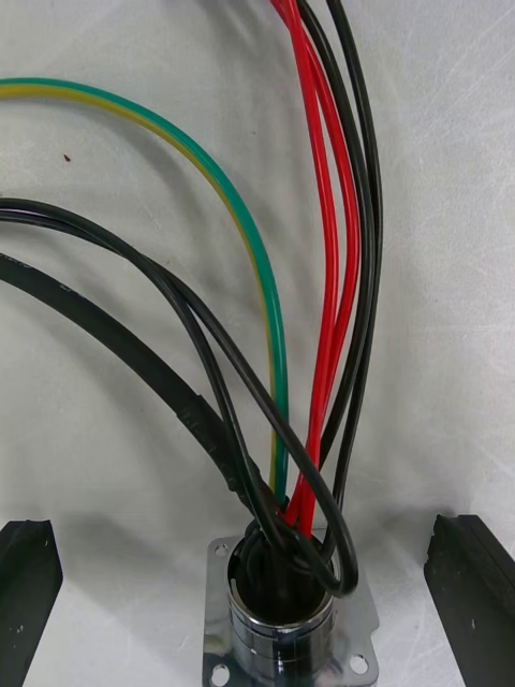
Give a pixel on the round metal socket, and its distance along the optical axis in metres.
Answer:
[281, 617], 0.080 metres

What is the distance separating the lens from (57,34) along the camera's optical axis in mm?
82

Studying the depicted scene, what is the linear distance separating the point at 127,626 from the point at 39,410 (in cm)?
5.8

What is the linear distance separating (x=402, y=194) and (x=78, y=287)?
70mm

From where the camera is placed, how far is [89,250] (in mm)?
89

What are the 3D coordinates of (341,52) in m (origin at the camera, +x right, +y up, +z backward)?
(0.017, 0.057, -0.082)

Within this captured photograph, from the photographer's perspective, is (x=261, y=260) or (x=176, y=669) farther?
(x=176, y=669)

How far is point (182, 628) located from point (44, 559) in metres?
0.037

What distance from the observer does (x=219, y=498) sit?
96 mm

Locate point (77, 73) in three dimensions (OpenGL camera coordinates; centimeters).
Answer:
(-3.5, 5.4, -8.3)

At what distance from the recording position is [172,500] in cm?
9.7

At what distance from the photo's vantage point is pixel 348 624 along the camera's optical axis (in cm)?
8.7

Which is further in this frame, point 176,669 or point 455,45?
point 176,669

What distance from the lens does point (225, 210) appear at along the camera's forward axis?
0.282 ft

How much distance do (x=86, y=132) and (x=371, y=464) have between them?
0.092 metres

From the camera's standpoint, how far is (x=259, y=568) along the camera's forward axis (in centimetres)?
8.5

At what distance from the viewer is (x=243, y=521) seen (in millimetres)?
97
